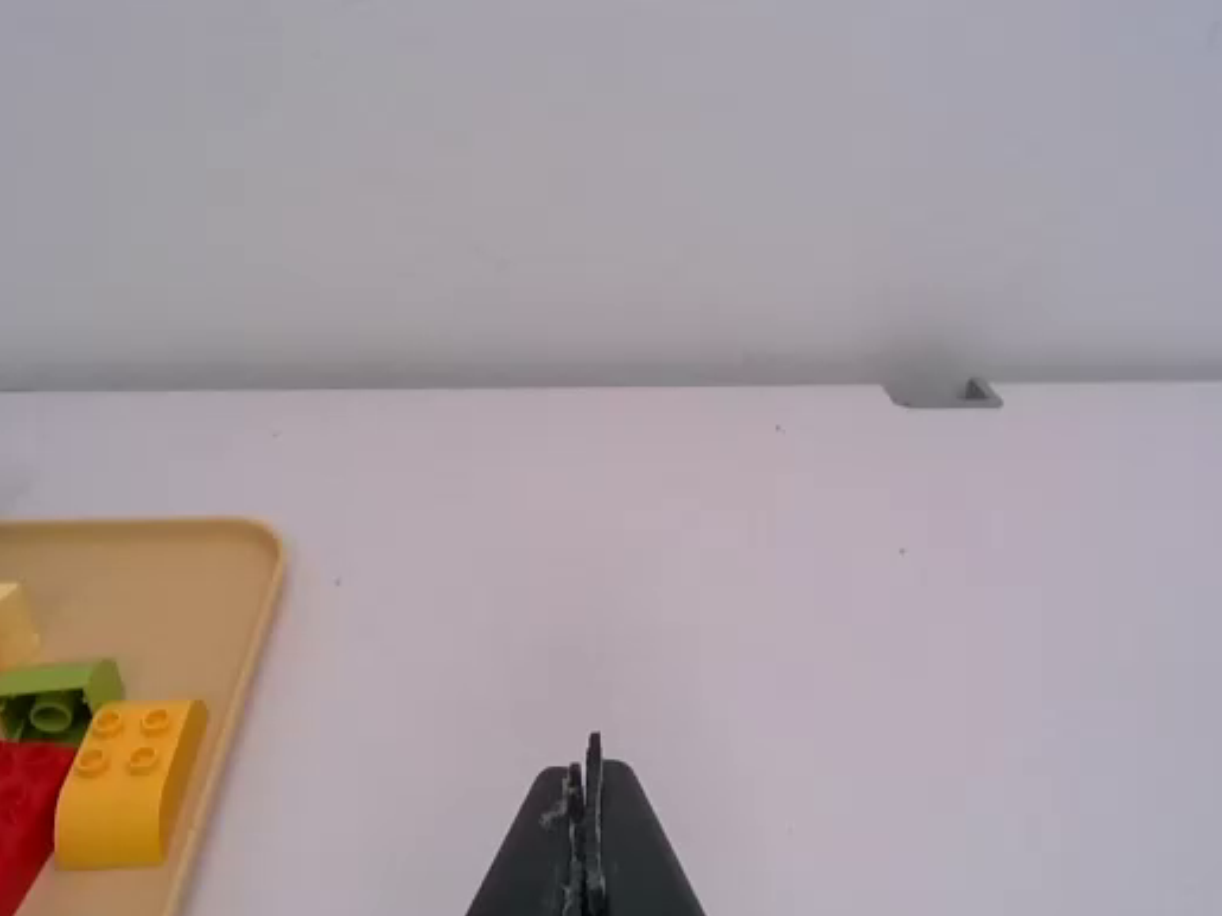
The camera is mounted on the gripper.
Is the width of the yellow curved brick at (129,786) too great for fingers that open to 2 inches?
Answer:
No.
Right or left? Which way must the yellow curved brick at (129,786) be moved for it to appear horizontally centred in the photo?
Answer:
Right.
